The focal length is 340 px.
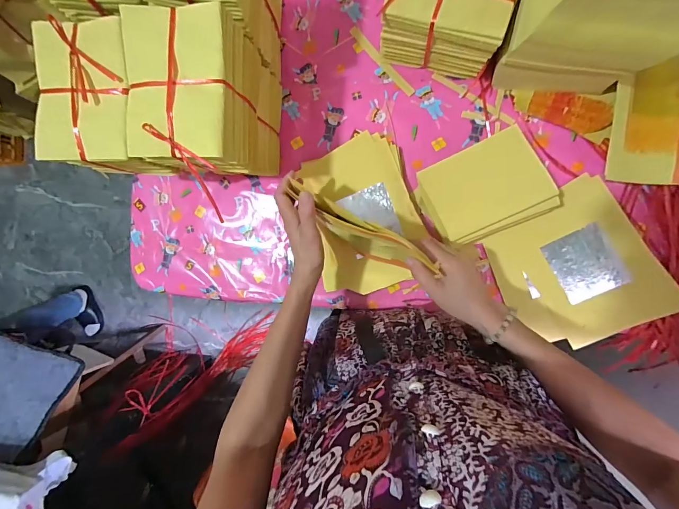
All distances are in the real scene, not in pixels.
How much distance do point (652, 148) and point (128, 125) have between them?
0.728 meters

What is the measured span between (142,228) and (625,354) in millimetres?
870

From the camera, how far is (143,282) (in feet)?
2.169

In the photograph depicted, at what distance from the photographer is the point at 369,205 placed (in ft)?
1.935

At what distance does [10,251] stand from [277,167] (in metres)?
1.717

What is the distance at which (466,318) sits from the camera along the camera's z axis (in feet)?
1.450

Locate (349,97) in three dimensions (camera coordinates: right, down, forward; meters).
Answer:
(0.015, -0.279, 0.607)

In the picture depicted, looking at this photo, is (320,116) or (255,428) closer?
(255,428)

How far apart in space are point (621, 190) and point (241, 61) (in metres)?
0.592

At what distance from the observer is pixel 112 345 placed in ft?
4.891

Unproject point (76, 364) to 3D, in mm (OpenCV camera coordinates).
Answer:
(-736, 307, 919)

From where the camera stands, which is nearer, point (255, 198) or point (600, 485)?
point (600, 485)

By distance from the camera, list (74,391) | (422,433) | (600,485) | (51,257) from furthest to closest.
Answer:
(51,257) → (74,391) → (422,433) → (600,485)

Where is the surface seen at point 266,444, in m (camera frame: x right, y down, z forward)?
(-0.081, 0.207, 0.372)

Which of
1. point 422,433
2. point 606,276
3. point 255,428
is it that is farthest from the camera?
point 606,276

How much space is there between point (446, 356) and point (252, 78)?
1.393 ft

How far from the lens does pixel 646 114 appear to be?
0.543m

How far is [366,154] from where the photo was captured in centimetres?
58.0

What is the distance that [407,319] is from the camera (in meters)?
0.483

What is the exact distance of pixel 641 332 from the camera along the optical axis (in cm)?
56.2

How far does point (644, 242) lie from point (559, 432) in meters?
0.414

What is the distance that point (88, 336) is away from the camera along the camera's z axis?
1.473 m

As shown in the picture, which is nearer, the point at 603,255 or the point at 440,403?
the point at 440,403
